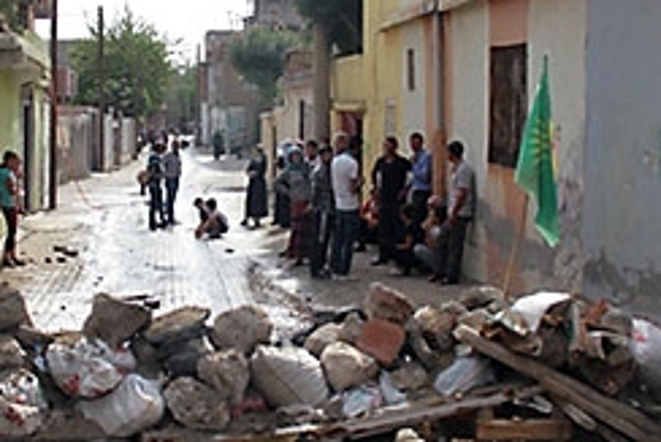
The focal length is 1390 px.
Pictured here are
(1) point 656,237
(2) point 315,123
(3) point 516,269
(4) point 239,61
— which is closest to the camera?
(1) point 656,237

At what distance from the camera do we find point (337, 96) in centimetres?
2773

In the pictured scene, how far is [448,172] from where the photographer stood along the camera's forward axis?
57.1 ft

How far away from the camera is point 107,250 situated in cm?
2194

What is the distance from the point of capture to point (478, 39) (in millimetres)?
16460

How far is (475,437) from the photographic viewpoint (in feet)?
23.0

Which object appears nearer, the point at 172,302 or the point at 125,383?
the point at 125,383

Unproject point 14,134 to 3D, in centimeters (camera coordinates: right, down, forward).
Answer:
(-600, -165, 2614)

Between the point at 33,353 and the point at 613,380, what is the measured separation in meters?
2.93

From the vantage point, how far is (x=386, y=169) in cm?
1766

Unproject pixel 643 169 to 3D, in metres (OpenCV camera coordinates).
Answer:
(2.35, -0.39, 10.71)

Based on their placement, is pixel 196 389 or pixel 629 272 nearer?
pixel 196 389

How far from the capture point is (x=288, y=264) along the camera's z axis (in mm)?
19338

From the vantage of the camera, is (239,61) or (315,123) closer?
(315,123)

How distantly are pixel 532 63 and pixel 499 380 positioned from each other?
7.58m

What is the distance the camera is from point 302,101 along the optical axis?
3538 centimetres

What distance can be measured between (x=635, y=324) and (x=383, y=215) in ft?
35.2

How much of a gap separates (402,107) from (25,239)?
7.39 m

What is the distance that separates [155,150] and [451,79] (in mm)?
9325

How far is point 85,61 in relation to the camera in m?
74.9

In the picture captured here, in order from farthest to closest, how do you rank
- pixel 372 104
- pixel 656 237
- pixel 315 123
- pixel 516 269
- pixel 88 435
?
pixel 315 123
pixel 372 104
pixel 516 269
pixel 656 237
pixel 88 435

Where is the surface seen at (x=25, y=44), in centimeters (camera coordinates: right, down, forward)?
(-502, -290, 2263)

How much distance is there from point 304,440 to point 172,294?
30.3 ft
